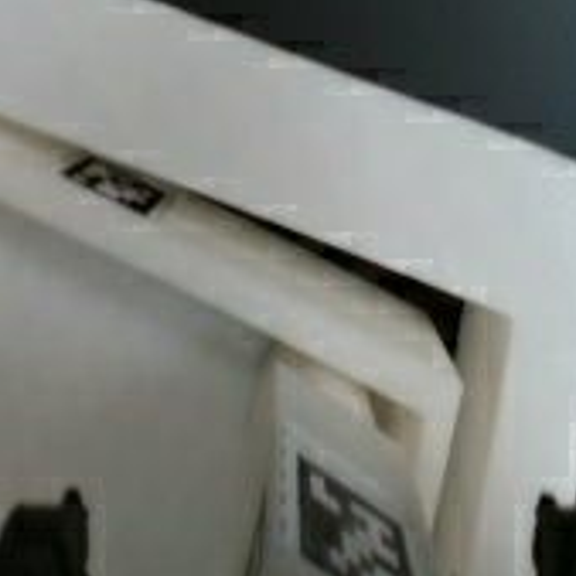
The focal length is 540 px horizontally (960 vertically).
1. how far away is point (383,1) from point (182,455)
In inches, please. Tell me briefly.
The distance is about 3.3 inches.
2. how far away is point (257,349) from point (52,288)
In inches, please. Tell me briefly.
The distance is about 2.1 inches.
3. how far away is point (83,301) from point (141,206)
In inches, please. Tell me briefly.
The distance is about 1.4 inches.
4. How far is point (141,206) from where the picture was taken in inches? Tell me briefly.
Somewhere near 4.6 inches.
